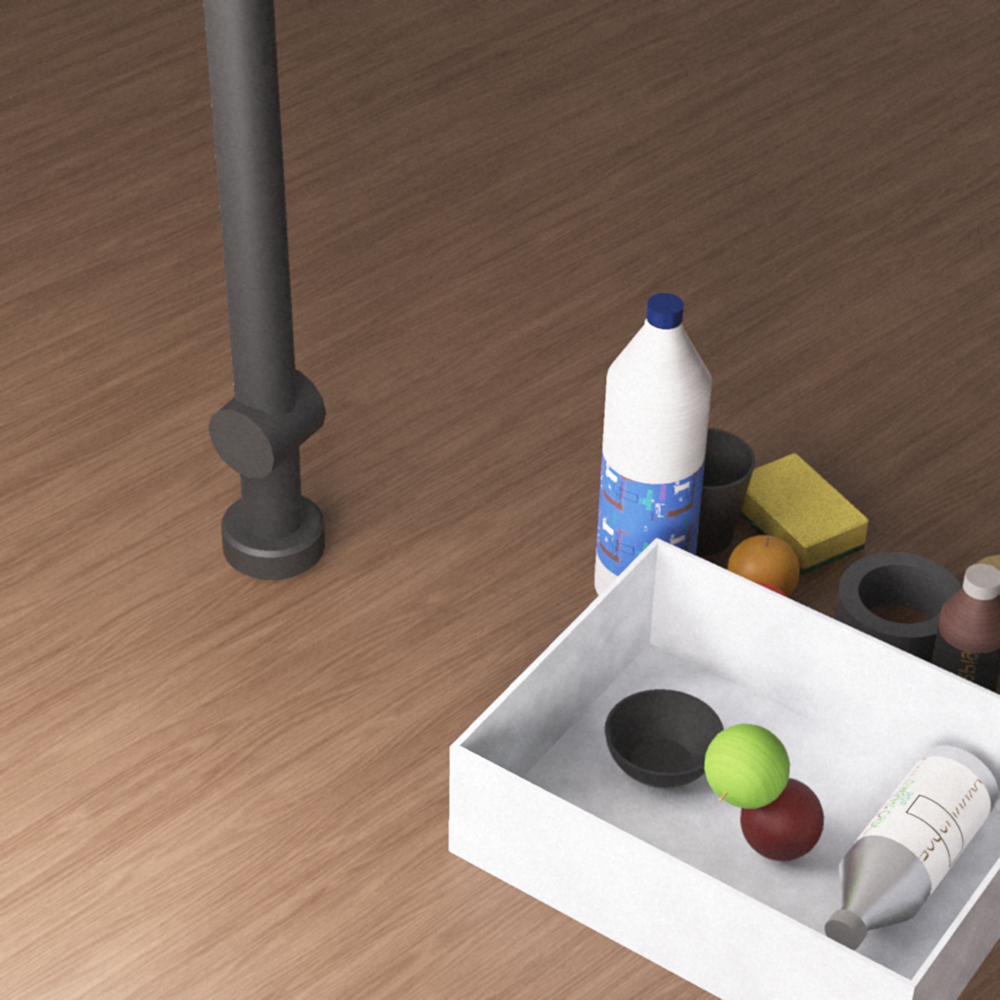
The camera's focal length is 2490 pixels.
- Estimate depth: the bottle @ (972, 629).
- 204 cm
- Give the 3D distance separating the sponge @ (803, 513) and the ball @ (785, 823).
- 40 cm
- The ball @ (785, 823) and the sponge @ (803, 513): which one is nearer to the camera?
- the ball
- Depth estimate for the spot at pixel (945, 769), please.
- 198 cm
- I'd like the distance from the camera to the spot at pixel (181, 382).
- 245 cm
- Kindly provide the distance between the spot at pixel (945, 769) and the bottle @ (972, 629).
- 13 cm
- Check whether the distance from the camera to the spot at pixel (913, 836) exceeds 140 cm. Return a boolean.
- true
